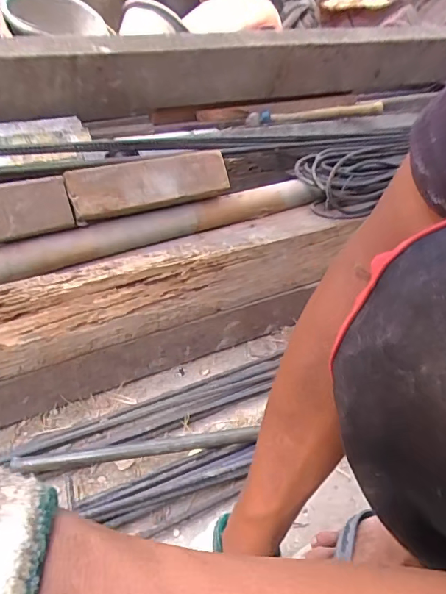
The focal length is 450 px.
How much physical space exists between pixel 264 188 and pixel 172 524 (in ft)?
2.250

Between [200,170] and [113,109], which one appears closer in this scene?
[200,170]

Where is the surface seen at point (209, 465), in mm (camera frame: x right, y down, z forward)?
(-18, 229, 605)

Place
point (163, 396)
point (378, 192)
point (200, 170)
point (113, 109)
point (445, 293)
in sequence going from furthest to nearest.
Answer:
point (113, 109), point (378, 192), point (200, 170), point (163, 396), point (445, 293)

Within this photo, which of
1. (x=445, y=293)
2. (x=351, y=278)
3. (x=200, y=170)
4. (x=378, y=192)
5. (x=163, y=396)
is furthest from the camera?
(x=378, y=192)

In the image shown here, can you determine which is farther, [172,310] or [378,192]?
[378,192]

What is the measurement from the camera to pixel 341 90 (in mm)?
1382

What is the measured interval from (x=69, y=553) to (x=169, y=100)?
1157 mm

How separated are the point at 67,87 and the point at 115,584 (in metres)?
1.074

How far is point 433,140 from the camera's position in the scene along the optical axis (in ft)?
0.711

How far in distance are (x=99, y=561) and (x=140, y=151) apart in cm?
83.1

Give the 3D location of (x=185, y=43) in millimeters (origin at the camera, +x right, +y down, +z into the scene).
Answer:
(-88, -600, 1055)

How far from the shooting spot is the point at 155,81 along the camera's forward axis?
1.075 meters

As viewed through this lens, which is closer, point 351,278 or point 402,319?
point 402,319

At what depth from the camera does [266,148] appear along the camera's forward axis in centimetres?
102.7

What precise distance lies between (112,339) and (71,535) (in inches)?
22.93

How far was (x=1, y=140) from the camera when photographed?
3.029ft

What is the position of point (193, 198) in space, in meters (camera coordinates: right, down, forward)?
(-0.058, -0.190, 0.862)

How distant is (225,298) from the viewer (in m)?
0.814

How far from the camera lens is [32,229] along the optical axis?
720 millimetres

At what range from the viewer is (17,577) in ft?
0.442

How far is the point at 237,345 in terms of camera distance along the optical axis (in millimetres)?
872

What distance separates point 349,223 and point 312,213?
82mm
